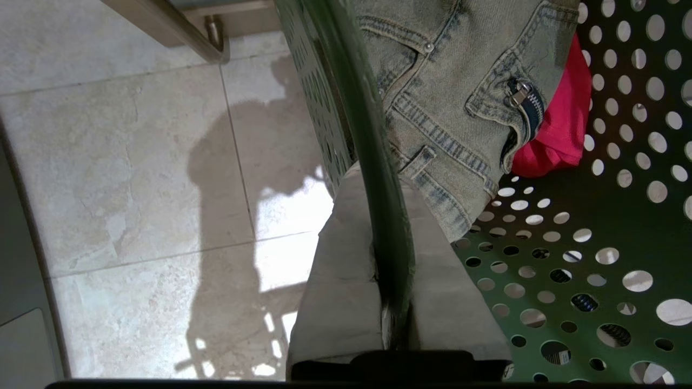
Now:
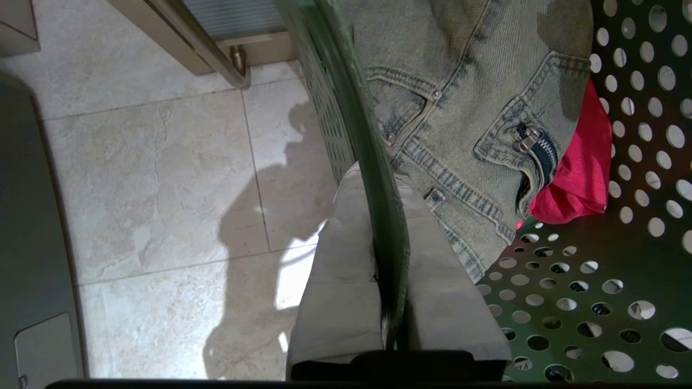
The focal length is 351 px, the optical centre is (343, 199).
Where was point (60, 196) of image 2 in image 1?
[21, 182]
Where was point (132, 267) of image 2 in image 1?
[107, 258]
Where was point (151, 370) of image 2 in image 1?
[135, 362]
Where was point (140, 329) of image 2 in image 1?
[121, 321]
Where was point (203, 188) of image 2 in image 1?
[181, 174]
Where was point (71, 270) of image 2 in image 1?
[40, 262]
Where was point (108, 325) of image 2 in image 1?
[86, 318]
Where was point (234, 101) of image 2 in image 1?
[212, 78]
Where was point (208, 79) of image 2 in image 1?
[182, 51]
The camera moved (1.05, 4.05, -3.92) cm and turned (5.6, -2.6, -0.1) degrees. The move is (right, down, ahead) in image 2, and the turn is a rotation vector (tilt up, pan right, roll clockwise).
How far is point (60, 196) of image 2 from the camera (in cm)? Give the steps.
In image 1: (21, 182)
Lens distortion: small
Corrected for the turn = (21, 182) rotated by (-5.6, 2.6, 0.1) degrees = (49, 216)
Shift in y = 216 - 196 = 20 px
Pixels from centre = 216 - 199 = 17 px
Depth = (focal length * move down - pixels from centre * move ahead) / shift = (351 * 4.05 - 17 * (-3.92)) / 20 = (1421.55 - (-66.64)) / 20 = 1488.19 / 20 = 74.4 cm
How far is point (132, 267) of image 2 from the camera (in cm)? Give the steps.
In image 1: (107, 258)
Lens distortion: small
Corrected for the turn = (107, 258) rotated by (-5.6, 2.6, 0.1) degrees = (125, 291)
Shift in y = 291 - 267 = 24 px
Pixels from centre = 291 - 199 = 92 px
Depth = (focal length * move down - pixels from centre * move ahead) / shift = (351 * 4.05 - 92 * (-3.92)) / 24 = (1421.55 - (-360.64)) / 24 = 1782.19 / 24 = 74.3 cm
